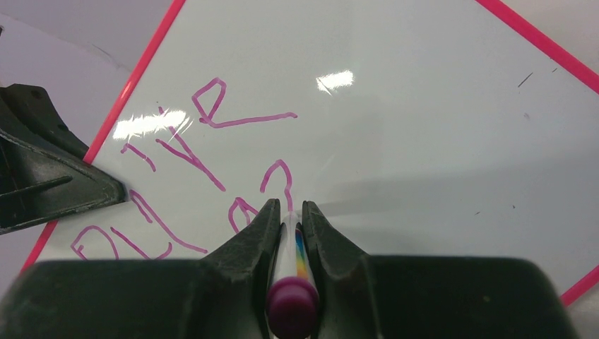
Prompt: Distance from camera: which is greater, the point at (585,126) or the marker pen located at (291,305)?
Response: the point at (585,126)

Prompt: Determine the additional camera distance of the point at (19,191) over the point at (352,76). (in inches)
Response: 1.3 inches

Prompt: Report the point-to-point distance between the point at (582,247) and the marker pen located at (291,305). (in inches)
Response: 7.0 inches

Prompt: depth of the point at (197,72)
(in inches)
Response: 6.9 inches

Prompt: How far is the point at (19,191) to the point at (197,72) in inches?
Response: 5.6 inches

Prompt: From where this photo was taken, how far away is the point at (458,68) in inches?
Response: 6.0 inches

